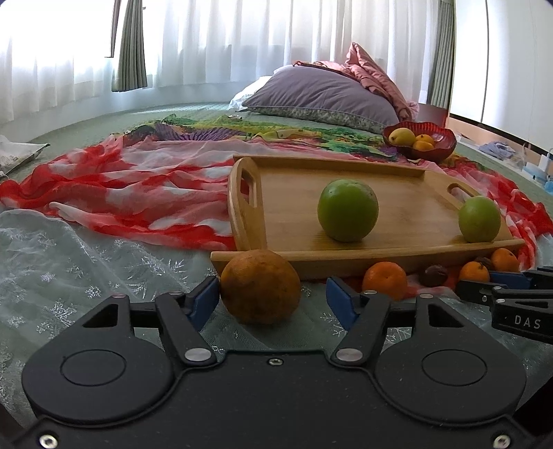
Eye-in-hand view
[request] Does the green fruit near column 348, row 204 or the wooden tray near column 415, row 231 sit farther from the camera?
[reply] the wooden tray
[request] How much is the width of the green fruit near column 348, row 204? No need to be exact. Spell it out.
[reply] fifty-six millimetres
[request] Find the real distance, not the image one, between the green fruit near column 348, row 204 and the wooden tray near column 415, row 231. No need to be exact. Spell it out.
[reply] one hundred ten millimetres
